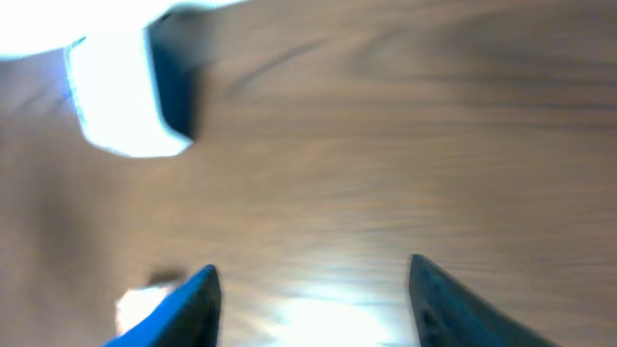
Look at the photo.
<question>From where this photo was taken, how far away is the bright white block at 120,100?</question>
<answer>29.3 cm</answer>
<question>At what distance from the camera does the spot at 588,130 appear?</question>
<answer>21.5 cm</answer>
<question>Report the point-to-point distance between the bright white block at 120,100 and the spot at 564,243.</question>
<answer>38.1 cm</answer>
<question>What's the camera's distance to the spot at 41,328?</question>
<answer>42.0 cm</answer>
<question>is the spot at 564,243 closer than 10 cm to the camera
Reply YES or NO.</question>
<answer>NO</answer>
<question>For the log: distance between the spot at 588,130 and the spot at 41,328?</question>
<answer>63.8 cm</answer>
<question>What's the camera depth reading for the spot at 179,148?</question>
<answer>34.5 cm</answer>
